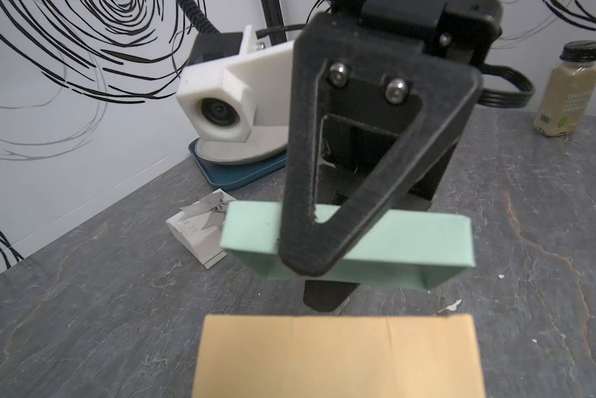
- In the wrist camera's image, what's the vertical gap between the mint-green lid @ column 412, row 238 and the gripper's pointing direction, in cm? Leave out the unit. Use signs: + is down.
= -4
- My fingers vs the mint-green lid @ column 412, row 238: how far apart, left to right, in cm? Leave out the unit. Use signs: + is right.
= 2
